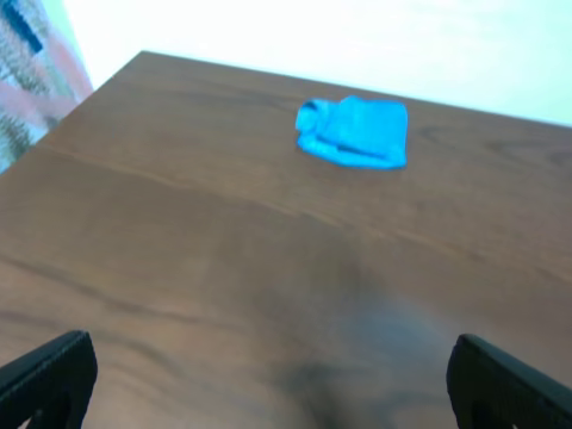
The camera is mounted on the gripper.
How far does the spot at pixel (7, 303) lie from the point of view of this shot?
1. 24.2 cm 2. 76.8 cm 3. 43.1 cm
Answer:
3
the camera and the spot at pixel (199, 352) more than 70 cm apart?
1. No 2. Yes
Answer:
1
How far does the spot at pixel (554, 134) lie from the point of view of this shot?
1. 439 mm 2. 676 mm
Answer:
2
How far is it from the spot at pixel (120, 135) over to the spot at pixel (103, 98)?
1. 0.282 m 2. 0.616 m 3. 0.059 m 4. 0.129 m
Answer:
4
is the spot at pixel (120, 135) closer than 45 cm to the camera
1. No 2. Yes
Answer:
1
